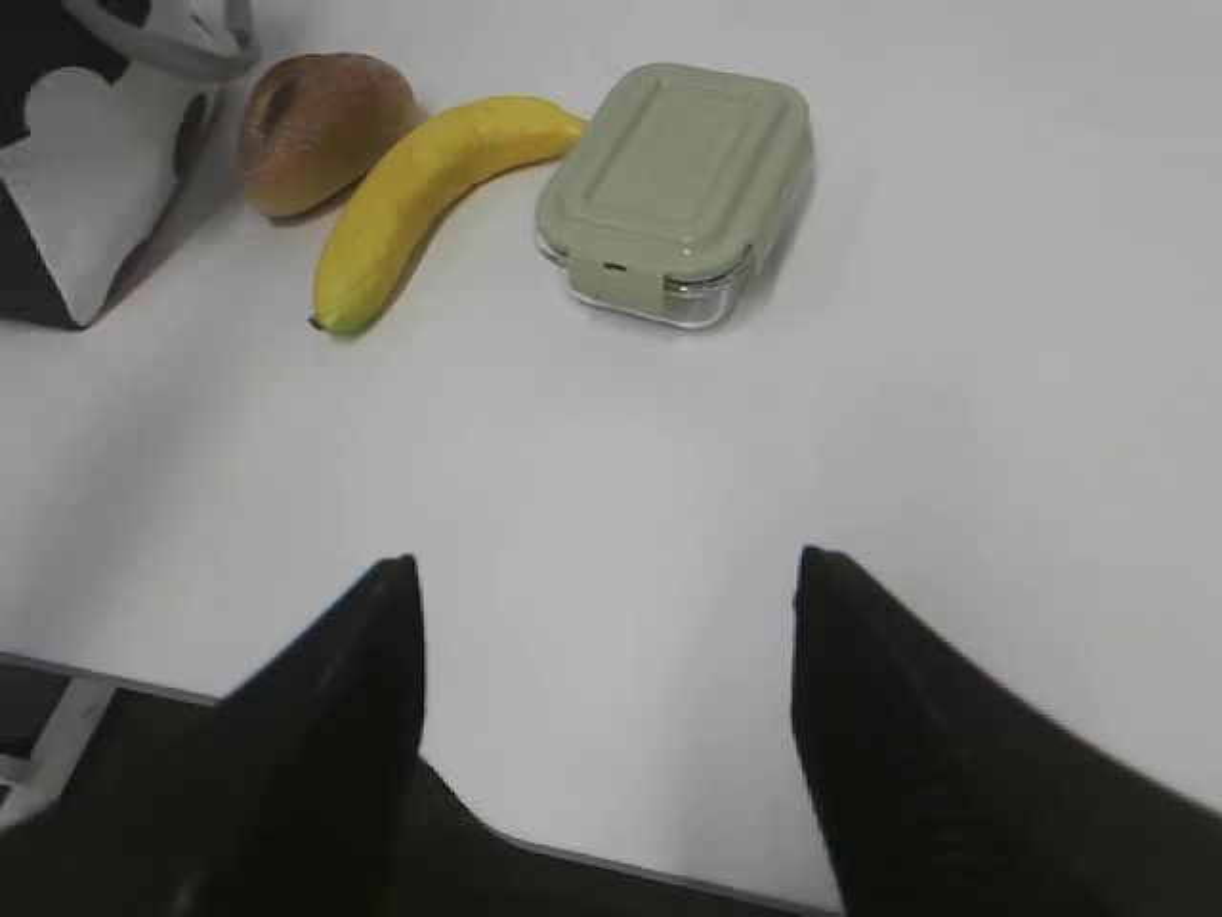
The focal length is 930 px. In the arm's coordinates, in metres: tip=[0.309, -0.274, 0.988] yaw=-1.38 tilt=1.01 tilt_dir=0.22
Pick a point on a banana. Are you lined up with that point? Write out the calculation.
Banana: at (422, 201)
Spot straight below the gripper: (630, 881)
Offset right in the image ≈ -0.100 m
Offset up in the image ≈ 0.320 m
Image right, in the arm's axes = (cos(yaw), sin(yaw)) = (cos(-1.38), sin(-1.38)) = (0.190, -0.982)
Image up, in the arm's axes = (-sin(yaw), cos(yaw)) = (0.982, 0.190)
Move = offset right × image right + offset up × image up = -0.100 × (0.190, -0.982) + 0.320 × (0.982, 0.190) = (0.295, 0.159) m
Target = tip + move = (0.309, -0.274) + (0.295, 0.159) = (0.604, -0.115) m
Distance to move = √(0.295² + 0.159²) = 0.335 m
Lined up (within 0.02 m)? 0.335 ≥ 0.02, so no
